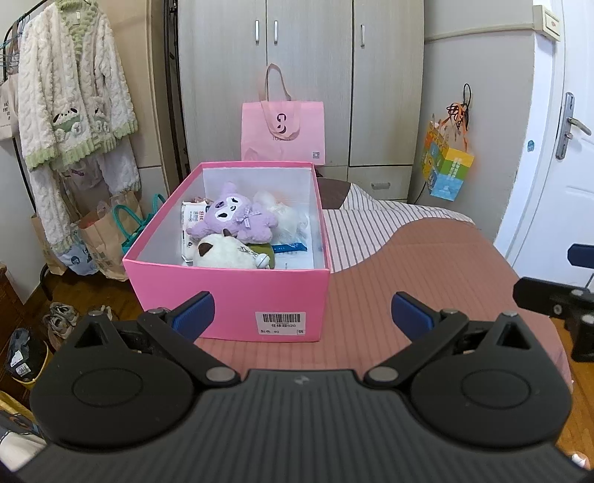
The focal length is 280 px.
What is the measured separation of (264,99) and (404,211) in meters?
0.745

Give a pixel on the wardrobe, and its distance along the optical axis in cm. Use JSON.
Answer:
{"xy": [304, 74], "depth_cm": 97.1}

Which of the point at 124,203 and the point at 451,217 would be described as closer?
the point at 451,217

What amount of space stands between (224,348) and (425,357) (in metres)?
0.263

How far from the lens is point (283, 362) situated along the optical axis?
0.267m

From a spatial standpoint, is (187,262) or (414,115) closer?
(187,262)

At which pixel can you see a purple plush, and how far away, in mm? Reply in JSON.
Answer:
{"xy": [234, 217], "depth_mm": 365}

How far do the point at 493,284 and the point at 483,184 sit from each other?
0.545 meters

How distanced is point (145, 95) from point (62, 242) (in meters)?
0.705

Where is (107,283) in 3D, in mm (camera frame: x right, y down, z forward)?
(-1030, 290, 1203)

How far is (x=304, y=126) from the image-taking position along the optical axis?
977 mm

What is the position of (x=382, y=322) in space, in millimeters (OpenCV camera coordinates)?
(101, 113, 313)

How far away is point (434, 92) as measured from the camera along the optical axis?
0.999m

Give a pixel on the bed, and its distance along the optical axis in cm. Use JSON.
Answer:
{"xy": [427, 268], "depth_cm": 39.9}

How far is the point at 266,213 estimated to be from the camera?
0.373m

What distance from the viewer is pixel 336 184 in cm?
70.6

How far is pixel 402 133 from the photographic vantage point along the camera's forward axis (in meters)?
1.161

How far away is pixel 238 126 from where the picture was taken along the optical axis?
1.040 metres

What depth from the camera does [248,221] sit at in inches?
14.19

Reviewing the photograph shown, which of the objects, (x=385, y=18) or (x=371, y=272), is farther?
(x=385, y=18)
